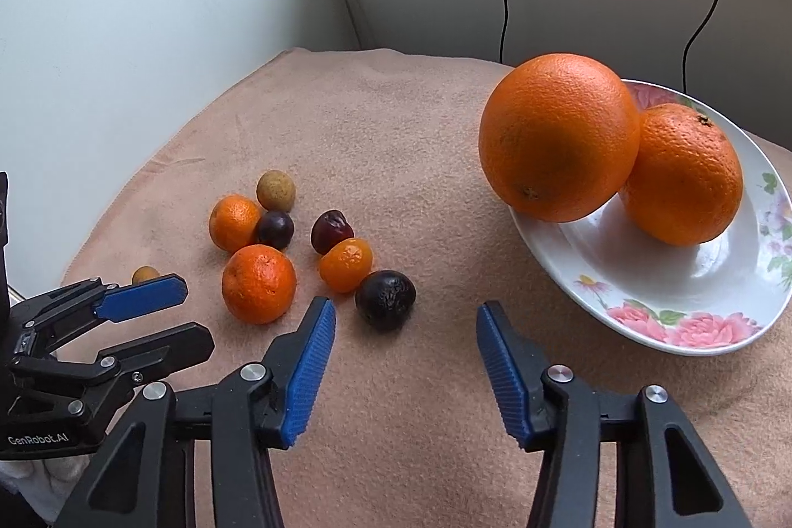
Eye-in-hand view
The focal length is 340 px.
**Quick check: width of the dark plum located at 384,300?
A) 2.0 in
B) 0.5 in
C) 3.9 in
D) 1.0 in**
D)

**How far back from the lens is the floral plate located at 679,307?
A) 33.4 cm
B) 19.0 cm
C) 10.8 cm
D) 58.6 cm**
C)

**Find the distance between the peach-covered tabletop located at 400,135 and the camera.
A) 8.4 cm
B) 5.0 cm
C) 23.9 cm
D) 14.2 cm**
C)

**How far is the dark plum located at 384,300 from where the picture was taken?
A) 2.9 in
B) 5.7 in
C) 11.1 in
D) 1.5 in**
B)

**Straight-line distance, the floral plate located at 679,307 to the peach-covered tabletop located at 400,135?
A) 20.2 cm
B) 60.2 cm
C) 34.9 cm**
A)

